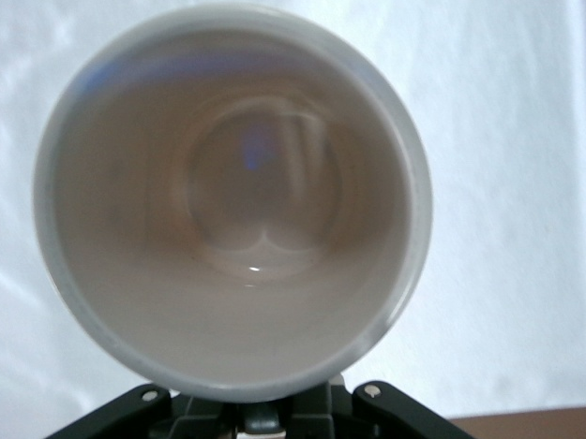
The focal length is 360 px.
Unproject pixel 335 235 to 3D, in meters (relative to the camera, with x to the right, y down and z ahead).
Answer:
(0.020, 0.007, 0.168)

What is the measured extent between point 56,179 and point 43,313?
0.299 meters

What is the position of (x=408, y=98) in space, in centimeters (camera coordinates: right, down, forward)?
(9.4, -9.8, 29.3)

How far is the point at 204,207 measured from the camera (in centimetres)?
16.9

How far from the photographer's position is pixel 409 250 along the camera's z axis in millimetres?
192

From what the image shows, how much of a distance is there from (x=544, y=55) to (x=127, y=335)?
1.142 feet

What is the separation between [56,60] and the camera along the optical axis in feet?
1.008

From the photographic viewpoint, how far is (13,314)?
325 mm

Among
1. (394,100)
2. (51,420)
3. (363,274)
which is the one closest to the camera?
(363,274)

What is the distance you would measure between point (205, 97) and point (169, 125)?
1.8cm

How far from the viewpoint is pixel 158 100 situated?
12.0cm

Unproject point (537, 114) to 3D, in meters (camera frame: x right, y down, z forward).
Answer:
(0.197, -0.085, 0.288)

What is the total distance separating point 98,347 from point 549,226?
0.400 m

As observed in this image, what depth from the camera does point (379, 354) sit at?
1.011ft

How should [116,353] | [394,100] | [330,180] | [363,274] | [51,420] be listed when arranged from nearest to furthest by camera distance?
[116,353]
[363,274]
[330,180]
[394,100]
[51,420]

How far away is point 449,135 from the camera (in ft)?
0.962

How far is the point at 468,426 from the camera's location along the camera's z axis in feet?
1.011

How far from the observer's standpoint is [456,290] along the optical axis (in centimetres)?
30.1

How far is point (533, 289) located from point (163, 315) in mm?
305

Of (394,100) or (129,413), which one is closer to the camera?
(129,413)

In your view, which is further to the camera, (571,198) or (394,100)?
(571,198)
